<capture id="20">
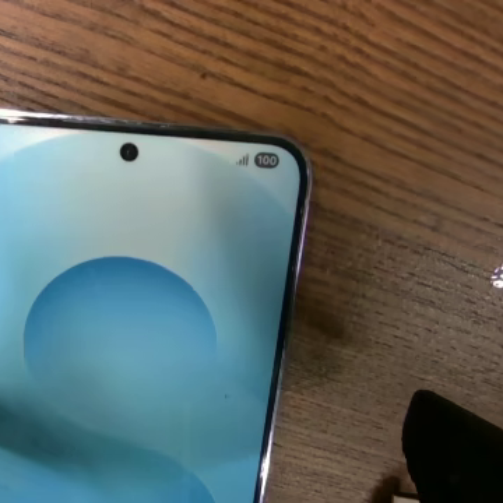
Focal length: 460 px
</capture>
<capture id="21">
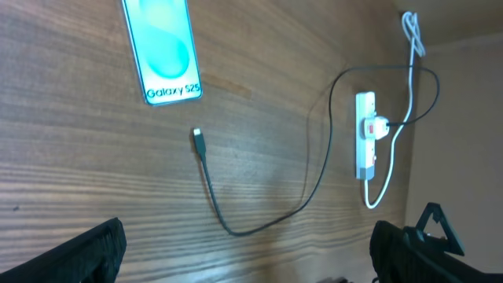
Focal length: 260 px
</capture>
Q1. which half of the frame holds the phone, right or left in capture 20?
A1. left

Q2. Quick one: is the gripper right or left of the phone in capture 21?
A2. right

